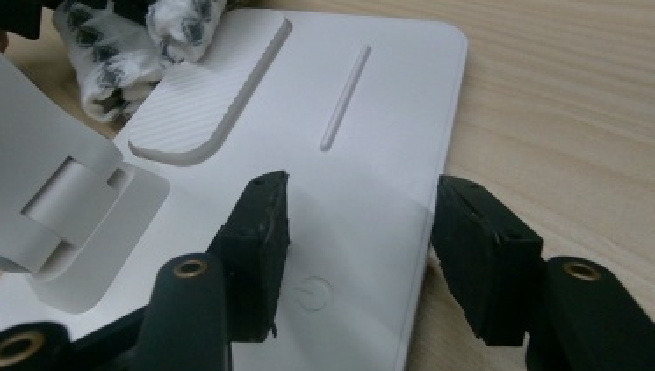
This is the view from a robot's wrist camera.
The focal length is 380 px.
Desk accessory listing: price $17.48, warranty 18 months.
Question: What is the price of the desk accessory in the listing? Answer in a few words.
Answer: $17.48

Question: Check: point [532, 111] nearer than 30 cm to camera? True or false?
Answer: True.

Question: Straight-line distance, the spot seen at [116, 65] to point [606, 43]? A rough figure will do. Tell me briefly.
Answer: Straight line: 21 cm.

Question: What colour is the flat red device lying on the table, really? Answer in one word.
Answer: White

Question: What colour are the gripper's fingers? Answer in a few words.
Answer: Black

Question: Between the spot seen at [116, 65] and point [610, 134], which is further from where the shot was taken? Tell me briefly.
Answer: My answer is the spot seen at [116, 65].

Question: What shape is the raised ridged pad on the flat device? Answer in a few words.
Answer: A rounded rectangle

